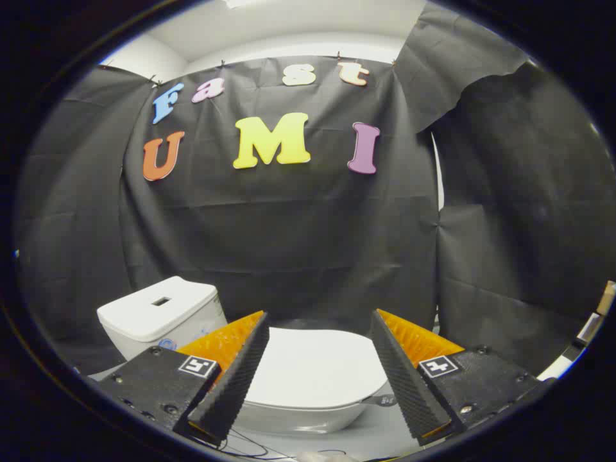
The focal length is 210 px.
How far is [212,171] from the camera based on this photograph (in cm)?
97.7

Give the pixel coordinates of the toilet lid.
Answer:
(317,369)

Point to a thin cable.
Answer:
[247,446]

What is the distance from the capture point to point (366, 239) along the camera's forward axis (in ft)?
3.449

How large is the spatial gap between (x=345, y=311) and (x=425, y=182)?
0.921m

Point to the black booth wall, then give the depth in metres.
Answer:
(291, 237), 1.045 metres

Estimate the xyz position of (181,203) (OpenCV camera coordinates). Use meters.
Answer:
(-0.722, -0.178, 1.003)

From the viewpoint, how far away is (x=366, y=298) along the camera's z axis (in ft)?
3.547

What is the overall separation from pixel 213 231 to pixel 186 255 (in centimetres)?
26.3

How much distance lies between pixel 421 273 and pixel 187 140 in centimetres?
152.9

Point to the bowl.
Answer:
[299, 418]

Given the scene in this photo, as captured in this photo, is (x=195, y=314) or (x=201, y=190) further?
(x=201, y=190)

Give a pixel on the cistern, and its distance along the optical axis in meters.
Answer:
(160,314), 0.349 meters

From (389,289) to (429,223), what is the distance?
1.517ft

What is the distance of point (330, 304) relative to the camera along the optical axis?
1.120m

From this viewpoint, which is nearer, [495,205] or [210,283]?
[495,205]

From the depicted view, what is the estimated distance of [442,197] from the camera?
82.2 centimetres

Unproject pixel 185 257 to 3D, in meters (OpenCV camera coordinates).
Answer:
(-0.730, 0.176, 1.063)

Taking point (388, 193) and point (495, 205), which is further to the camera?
point (388, 193)

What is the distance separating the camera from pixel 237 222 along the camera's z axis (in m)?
1.030

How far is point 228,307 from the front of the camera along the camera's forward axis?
44.30 inches
